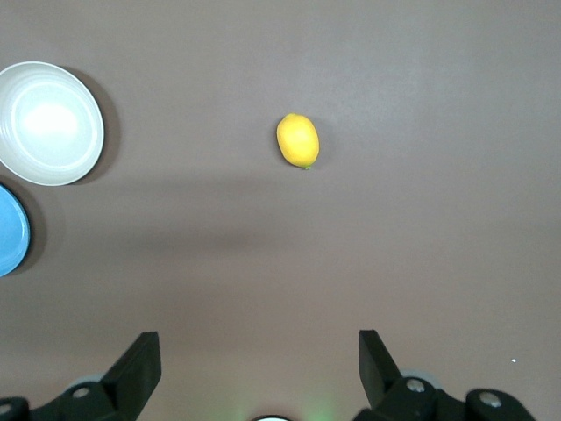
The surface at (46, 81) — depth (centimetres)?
54.8
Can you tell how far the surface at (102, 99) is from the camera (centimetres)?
56.2
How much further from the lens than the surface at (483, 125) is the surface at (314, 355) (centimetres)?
8.8
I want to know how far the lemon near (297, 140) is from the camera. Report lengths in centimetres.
52.2
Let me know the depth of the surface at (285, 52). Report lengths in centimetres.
54.4
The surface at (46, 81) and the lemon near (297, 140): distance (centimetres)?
42.3
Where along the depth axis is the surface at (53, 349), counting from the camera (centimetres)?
65.7
